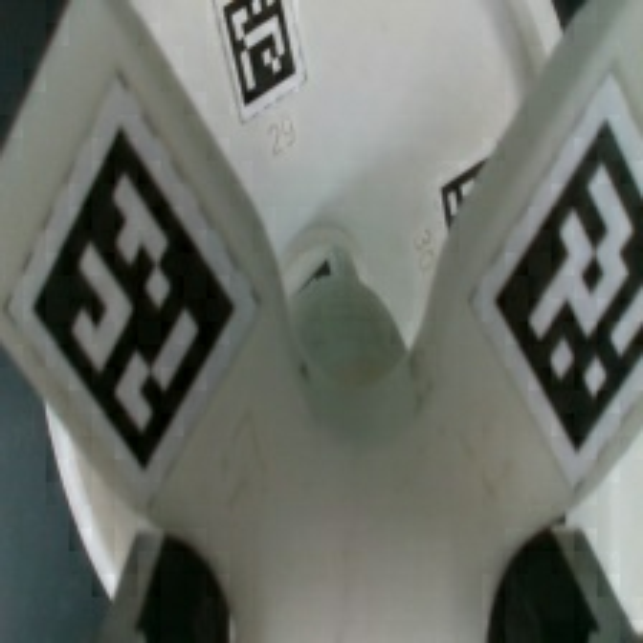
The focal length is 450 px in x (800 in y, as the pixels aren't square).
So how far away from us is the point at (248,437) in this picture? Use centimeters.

6.1 centimeters.

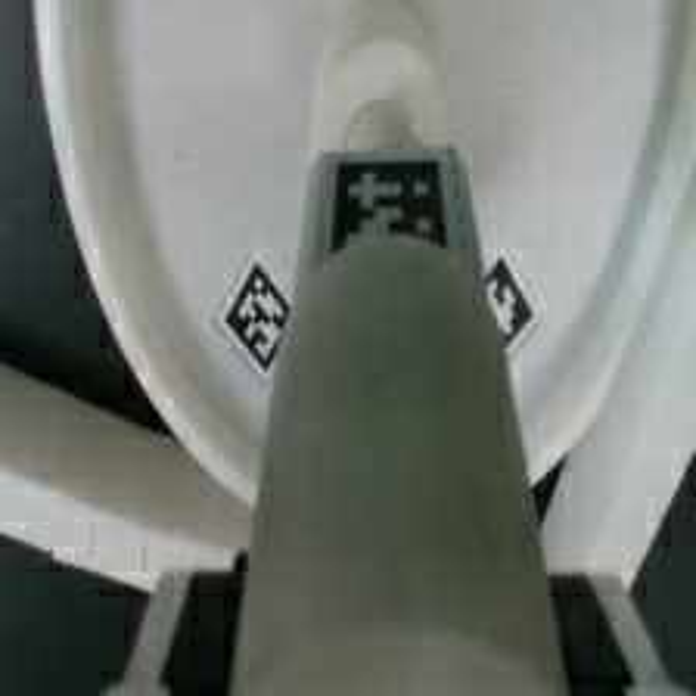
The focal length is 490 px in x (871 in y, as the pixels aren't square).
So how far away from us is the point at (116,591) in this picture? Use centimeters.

24.0 centimeters.

